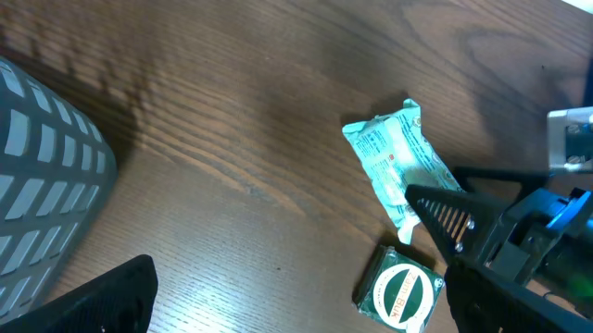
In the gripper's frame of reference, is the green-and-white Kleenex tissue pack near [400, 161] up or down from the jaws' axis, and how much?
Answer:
4.6 centimeters down
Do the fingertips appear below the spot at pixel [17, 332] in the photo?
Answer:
no
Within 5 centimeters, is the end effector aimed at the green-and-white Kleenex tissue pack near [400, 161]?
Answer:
no
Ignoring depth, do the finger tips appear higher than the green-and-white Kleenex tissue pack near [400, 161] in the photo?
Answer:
no
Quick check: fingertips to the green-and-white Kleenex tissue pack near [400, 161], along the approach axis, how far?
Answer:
18.1 centimeters
